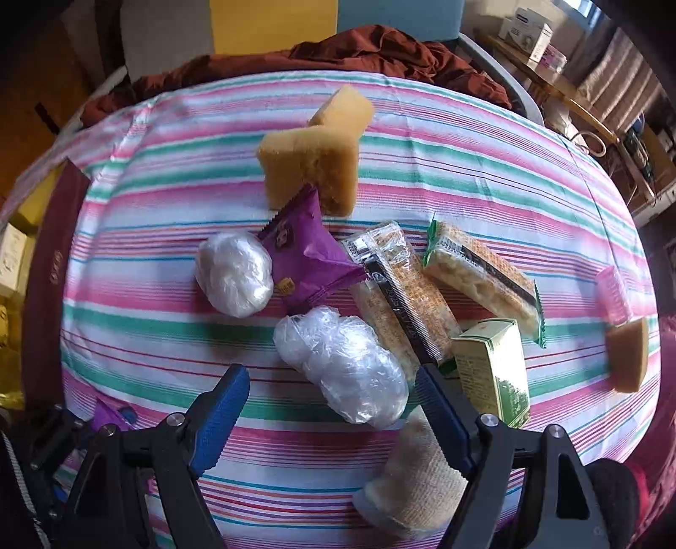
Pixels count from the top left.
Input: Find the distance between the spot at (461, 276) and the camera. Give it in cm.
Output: Roughly 14.4 cm
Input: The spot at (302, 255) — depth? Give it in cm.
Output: Roughly 13.0 cm
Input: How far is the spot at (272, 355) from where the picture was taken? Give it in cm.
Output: Roughly 14.9 cm
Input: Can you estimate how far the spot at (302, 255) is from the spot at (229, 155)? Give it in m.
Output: Roughly 0.147 m
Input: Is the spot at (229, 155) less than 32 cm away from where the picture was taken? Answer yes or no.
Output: Yes
